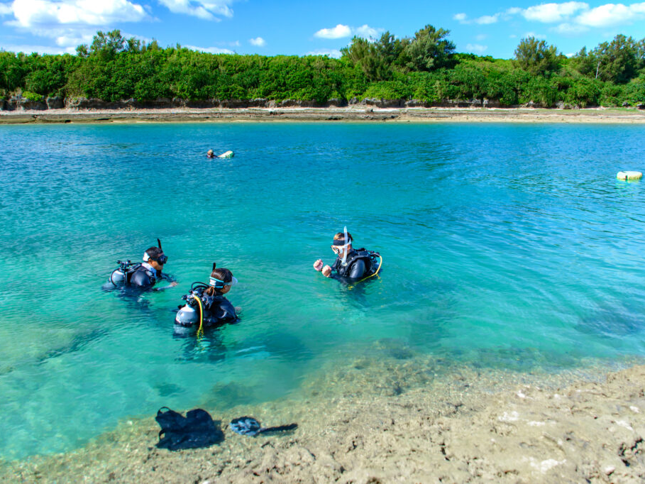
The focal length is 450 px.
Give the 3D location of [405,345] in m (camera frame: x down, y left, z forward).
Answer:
(1.69, -1.36, 7.32)

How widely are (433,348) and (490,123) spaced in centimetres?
5889

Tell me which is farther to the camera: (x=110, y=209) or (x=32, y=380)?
(x=110, y=209)

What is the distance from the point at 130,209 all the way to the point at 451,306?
12364 mm

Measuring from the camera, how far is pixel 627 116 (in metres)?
62.4

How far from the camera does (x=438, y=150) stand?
33296 millimetres

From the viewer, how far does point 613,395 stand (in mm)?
5623

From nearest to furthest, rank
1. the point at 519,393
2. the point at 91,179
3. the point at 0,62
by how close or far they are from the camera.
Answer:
the point at 519,393 < the point at 91,179 < the point at 0,62

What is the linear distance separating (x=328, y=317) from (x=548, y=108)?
79.0 meters

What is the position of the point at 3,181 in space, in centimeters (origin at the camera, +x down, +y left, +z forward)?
(-279, 1461, 2081)

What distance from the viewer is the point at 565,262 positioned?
10.7 m

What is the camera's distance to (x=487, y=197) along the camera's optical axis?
1822 centimetres

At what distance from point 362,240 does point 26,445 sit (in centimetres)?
944

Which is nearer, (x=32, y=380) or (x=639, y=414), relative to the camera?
(x=639, y=414)

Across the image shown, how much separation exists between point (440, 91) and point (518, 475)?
2965 inches

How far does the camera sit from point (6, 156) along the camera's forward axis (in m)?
28.3

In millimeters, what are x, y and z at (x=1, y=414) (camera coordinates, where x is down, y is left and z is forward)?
(2172, 4032, 5706)

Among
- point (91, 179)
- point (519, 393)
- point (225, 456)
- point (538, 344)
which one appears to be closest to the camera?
point (225, 456)

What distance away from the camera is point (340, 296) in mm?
9253

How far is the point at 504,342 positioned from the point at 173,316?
583 centimetres

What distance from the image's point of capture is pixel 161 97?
67.9m

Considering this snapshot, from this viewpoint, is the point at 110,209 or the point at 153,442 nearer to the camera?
the point at 153,442

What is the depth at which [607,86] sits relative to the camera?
76.2m
